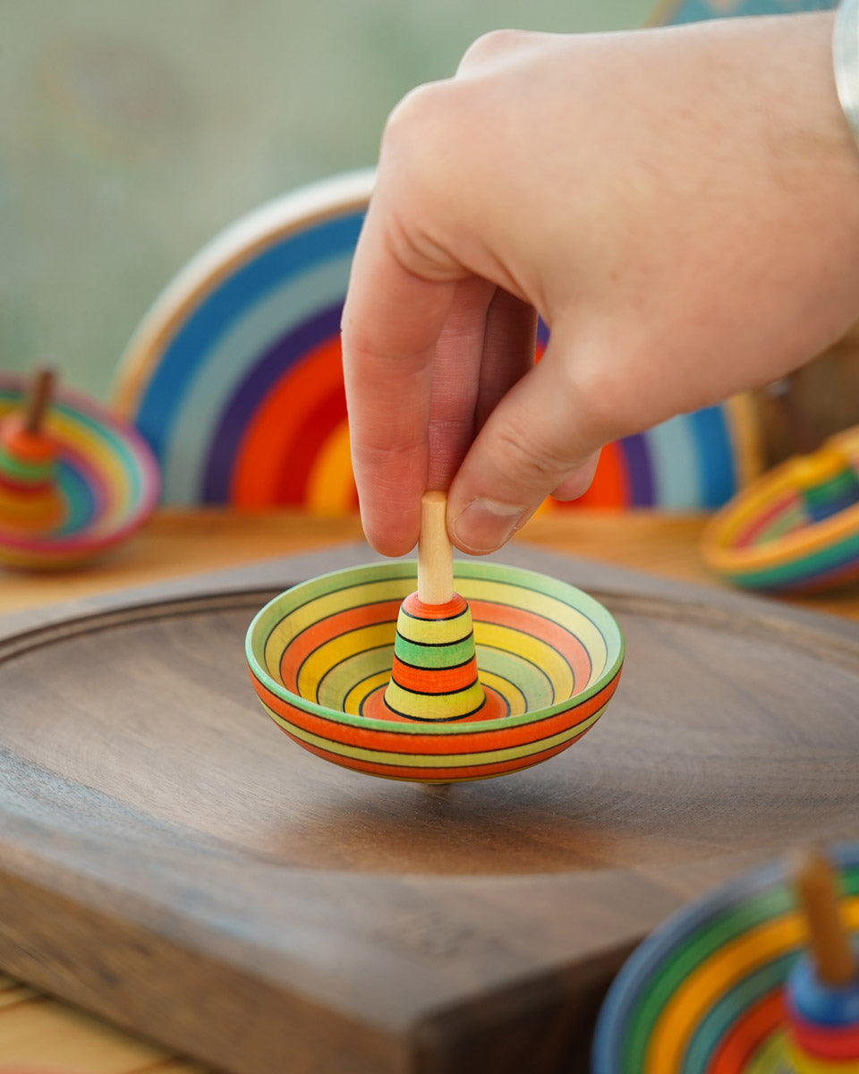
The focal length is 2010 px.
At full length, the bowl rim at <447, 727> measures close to 70 millimeters.
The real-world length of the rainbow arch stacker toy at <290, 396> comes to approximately 204 millimeters.
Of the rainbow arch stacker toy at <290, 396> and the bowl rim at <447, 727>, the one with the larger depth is the rainbow arch stacker toy.
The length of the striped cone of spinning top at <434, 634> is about 44 millimeters.
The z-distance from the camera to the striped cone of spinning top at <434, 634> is 387 millimeters.
